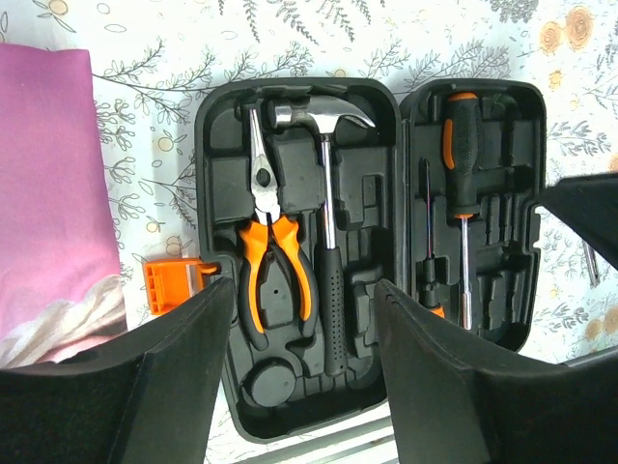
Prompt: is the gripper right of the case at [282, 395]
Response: yes

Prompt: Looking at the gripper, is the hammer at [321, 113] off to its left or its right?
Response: right

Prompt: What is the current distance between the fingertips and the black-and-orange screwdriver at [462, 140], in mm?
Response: about 211 millimetres

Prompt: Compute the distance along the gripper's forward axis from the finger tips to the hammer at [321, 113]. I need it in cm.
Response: about 14.2 centimetres

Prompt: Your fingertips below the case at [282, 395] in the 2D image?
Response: no

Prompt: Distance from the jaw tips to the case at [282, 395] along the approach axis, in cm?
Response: about 0.9 centimetres

